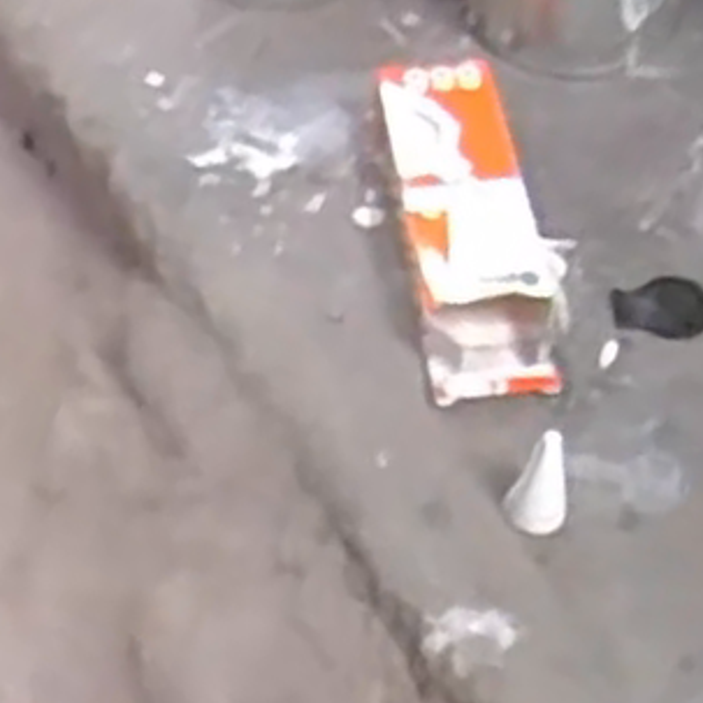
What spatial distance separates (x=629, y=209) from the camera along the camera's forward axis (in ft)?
1.705

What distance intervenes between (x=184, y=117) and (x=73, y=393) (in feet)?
0.334

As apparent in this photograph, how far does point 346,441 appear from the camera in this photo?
0.475 meters

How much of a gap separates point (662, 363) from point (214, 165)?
0.529 feet

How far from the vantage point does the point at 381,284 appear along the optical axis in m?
0.509

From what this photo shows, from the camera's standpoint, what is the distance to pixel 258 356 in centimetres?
49.6

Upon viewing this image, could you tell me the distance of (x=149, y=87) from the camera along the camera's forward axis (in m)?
0.558

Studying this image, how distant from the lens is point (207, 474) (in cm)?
48.9

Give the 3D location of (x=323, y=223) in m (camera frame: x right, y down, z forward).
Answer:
(-0.009, -0.041, 0.524)

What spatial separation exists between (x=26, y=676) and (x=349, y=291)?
0.151 metres

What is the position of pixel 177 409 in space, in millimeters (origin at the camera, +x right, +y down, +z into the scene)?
(-54, 18, 503)

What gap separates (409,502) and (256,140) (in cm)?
15.2

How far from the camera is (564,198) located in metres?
0.526

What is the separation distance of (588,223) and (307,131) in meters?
0.102

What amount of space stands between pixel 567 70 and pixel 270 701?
0.806 feet

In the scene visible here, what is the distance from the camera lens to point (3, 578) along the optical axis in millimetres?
485

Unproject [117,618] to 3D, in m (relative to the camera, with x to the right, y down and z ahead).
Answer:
(-0.068, 0.077, 0.471)

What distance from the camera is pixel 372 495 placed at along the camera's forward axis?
0.464 metres
